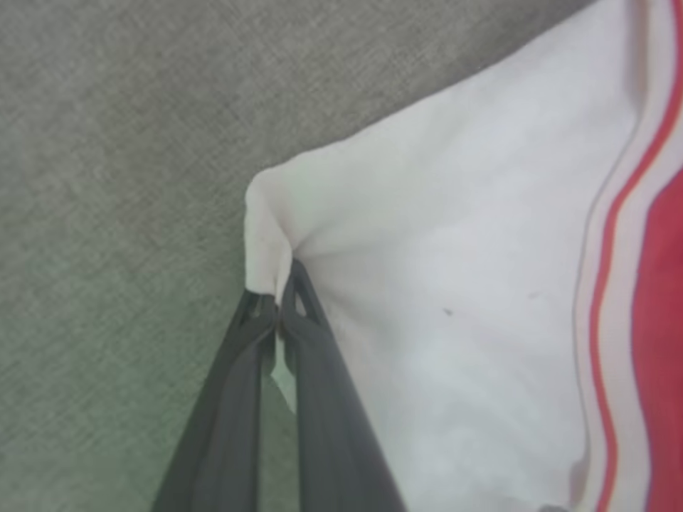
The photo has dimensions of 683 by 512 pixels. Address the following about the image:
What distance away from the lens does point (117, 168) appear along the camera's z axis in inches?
3.04

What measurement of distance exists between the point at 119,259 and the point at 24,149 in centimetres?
3.5

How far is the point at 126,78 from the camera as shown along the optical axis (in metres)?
0.076

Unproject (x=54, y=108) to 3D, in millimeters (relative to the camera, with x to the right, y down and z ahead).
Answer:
(-68, -36, 73)

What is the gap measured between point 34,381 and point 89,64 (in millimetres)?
81

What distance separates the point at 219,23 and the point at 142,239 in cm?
5.6

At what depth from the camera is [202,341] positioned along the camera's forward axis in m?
0.086

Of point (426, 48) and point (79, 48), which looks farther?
point (426, 48)

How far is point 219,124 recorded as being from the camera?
8.1cm

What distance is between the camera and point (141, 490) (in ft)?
0.290

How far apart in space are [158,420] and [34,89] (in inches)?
3.49

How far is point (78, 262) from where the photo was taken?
7.8cm

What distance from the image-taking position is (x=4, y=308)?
0.075 m

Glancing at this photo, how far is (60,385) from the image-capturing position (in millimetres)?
80

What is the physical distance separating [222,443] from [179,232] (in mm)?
50

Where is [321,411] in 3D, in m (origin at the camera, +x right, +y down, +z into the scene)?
(-0.004, 0.028, 0.062)

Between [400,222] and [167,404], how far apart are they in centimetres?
7.9

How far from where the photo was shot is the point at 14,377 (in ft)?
0.254

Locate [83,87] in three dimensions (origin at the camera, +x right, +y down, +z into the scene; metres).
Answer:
(-0.061, -0.041, 0.074)
